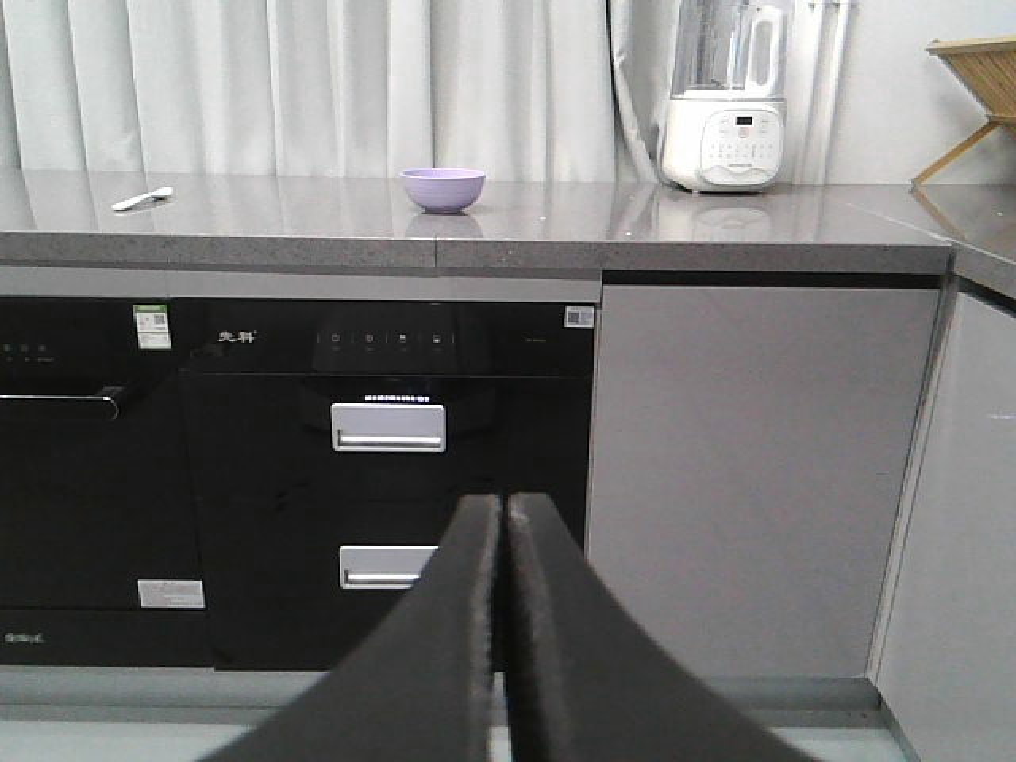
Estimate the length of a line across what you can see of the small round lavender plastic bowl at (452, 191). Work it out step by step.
True span ≈ 11.1 cm
Endpoints: (407, 191), (480, 191)
Span in the image = 480 − 407 = 73 px
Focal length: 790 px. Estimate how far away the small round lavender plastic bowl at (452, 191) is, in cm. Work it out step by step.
Depth = focal length × true span / span in the image = 790 × 11.1 / 73 = 120.1 cm
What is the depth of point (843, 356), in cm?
105.6
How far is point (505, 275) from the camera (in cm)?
106.2
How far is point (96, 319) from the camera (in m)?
1.084
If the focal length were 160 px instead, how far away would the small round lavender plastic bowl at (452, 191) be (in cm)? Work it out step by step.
Depth = focal length × true span / span in the image = 160 × 11.1 / 73 = 24.3 cm
